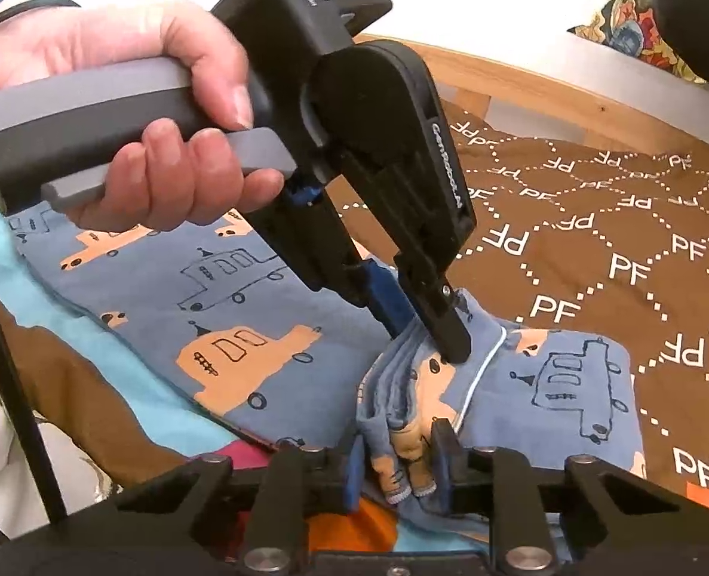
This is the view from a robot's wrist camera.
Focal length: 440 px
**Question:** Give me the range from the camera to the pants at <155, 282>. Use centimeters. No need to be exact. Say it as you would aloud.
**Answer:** Twenty-five centimetres

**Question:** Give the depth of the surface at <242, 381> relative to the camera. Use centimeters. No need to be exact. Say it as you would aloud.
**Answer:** Nineteen centimetres

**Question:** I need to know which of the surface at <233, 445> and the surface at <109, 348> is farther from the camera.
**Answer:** The surface at <109, 348>

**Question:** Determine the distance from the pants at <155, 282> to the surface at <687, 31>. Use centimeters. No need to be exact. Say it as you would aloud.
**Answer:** Fifty-three centimetres

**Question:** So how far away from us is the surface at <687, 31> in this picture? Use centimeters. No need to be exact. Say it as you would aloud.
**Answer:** Thirty centimetres

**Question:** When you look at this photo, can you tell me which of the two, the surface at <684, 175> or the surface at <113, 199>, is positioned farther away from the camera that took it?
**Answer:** The surface at <684, 175>

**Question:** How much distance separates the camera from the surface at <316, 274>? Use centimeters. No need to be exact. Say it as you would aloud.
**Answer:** Twenty-three centimetres

